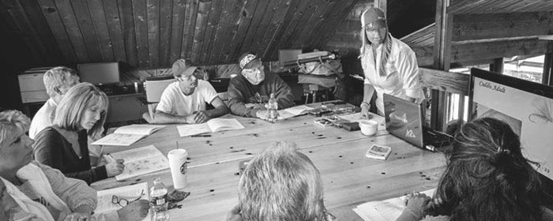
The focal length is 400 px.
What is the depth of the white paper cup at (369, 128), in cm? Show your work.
Edges: (359, 125), (378, 125)
True span ~ 11.9 cm
Span in pixels = 378 - 359 = 19 px
Distance from the camera = focal length * true span / span in pixels = 400 * 11.9 / 19 = 250.5 cm
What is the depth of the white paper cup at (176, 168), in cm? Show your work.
Edges: (175, 148), (183, 188)
True span ~ 17.8 cm
Span in pixels = sqrt((183 - 175)**2 + (188 - 148)**2) = 41 px
Distance from the camera = focal length * true span / span in pixels = 400 * 17.8 / 41 = 173.7 cm
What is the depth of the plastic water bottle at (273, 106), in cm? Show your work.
Edges: (271, 93), (273, 122)
True span ~ 21.5 cm
Span in pixels = sqrt((273 - 271)**2 + (122 - 93)**2) = 29 px
Distance from the camera = focal length * true span / span in pixels = 400 * 21.5 / 29 = 296.6 cm
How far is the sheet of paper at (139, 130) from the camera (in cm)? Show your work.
Edges: (115, 129), (159, 129)
True span ~ 30.1 cm
Span in pixels = 159 - 115 = 44 px
Distance from the camera = focal length * true span / span in pixels = 400 * 30.1 / 44 = 273.6 cm
